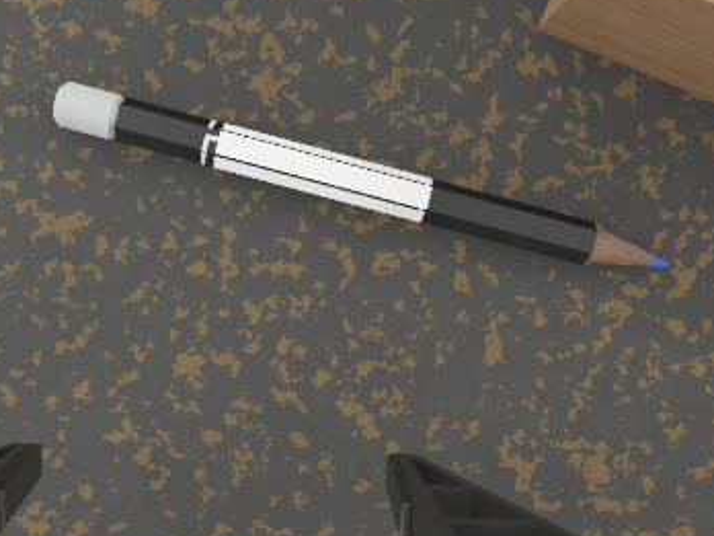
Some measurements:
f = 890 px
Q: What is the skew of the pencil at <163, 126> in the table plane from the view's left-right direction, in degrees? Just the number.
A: 15
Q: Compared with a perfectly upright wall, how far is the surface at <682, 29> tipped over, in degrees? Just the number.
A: 0
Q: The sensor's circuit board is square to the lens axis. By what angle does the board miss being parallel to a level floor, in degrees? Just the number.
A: 5
